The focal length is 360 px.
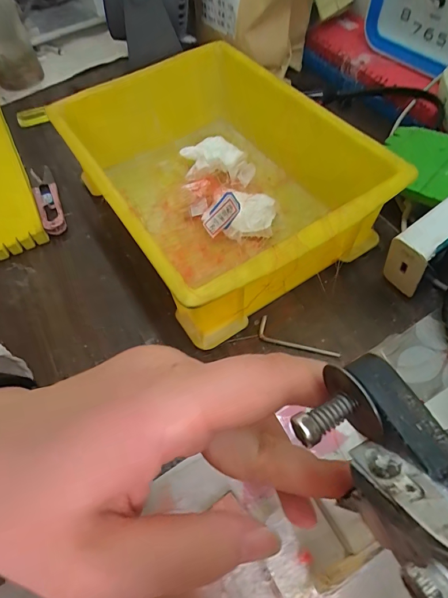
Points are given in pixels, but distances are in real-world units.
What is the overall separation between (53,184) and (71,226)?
5.9 centimetres

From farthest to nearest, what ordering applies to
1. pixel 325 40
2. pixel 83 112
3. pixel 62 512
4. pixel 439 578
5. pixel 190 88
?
pixel 325 40, pixel 190 88, pixel 83 112, pixel 62 512, pixel 439 578

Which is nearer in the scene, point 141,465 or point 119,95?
point 141,465

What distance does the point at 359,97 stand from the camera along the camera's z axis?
392 millimetres

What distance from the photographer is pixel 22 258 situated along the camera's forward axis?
32.1cm

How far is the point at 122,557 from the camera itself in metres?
0.105

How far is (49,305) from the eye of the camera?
0.300 meters

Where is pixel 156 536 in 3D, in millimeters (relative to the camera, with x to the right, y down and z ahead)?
(-20, 71, 109)

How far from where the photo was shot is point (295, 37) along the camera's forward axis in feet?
1.354

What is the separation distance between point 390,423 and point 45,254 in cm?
31.3

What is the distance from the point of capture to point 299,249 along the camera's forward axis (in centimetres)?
21.0

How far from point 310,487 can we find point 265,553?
0.027 meters

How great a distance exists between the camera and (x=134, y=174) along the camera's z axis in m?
0.363

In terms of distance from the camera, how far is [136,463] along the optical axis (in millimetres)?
105

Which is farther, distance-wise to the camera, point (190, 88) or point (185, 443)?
point (190, 88)

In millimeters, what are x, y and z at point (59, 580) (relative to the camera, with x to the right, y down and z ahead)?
(-46, 78, 102)

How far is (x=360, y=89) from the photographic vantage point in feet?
1.272

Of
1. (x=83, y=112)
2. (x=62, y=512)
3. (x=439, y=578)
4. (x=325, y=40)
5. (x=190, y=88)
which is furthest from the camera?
(x=325, y=40)

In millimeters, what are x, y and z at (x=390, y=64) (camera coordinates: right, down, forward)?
(181, -255, 396)

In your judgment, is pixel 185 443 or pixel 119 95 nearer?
pixel 185 443

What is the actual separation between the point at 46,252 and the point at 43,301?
53 millimetres

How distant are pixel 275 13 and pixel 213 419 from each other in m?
0.409

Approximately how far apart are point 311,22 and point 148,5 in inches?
7.45
